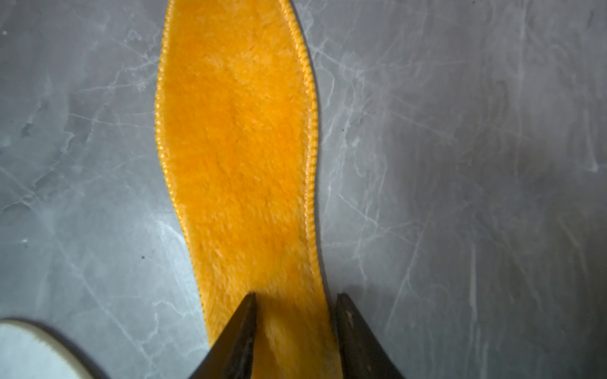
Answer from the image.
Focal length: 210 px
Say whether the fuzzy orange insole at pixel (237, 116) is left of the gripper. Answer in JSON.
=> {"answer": true}
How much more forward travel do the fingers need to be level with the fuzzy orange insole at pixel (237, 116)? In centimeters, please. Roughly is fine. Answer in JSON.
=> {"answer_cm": 5}
